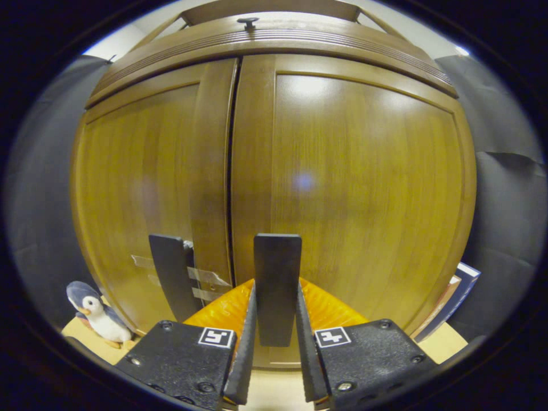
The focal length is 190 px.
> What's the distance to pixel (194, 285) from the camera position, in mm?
147
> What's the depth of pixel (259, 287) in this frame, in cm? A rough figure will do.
11
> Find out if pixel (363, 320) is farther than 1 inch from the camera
Yes
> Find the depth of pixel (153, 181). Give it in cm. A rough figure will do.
14
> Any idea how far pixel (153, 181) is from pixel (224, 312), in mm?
138
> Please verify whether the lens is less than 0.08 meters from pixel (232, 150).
No
